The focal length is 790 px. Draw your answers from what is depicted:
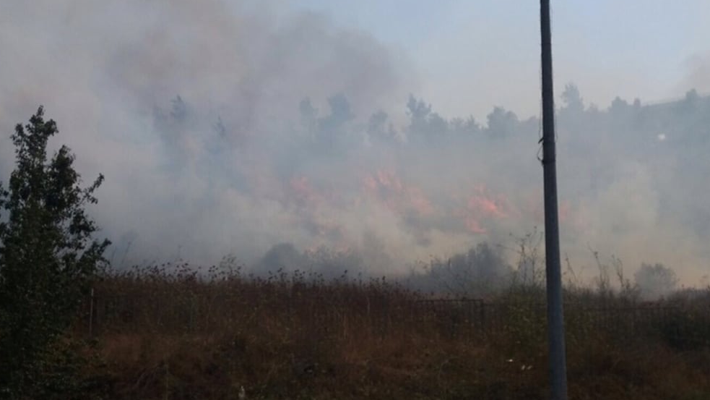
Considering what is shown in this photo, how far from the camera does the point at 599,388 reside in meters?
14.6

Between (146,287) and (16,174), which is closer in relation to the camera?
(16,174)

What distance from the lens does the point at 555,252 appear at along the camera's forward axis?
1184 centimetres

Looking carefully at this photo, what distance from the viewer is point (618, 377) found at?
49.1ft

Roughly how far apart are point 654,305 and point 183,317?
10.9 meters

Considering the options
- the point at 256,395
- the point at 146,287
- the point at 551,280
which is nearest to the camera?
the point at 551,280

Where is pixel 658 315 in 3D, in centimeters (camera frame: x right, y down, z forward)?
(705, 267, 1828)

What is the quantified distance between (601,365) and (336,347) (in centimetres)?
519

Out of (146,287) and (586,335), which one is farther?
(146,287)

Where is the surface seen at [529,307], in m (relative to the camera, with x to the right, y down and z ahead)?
(3.66, 2.26, 16.56)

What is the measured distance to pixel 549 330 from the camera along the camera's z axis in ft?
38.8

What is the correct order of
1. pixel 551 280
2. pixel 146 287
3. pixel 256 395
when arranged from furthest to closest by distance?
pixel 146 287 > pixel 256 395 > pixel 551 280

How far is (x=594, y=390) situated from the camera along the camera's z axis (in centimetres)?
1448

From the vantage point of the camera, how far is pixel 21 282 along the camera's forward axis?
12633 millimetres

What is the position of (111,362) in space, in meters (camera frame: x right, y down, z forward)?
(-4.60, 3.06, 15.00)

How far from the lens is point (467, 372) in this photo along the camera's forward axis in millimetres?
15102

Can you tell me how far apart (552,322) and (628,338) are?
6.27 metres

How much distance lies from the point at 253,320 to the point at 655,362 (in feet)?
27.7

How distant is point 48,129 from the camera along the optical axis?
1459cm

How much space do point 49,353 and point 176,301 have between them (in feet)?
17.1

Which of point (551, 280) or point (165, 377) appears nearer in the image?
point (551, 280)

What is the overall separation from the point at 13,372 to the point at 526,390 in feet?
28.2

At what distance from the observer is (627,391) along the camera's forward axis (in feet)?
47.6
